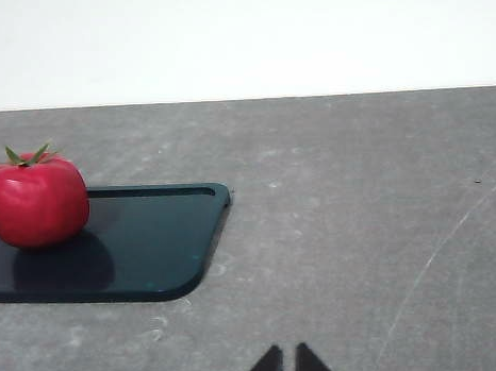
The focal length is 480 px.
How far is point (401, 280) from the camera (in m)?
0.327
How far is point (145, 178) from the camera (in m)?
0.493
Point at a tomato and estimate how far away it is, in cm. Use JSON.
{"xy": [33, 199], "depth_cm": 34.5}
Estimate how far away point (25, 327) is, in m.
0.313
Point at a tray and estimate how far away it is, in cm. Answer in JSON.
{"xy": [144, 247], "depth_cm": 37.5}
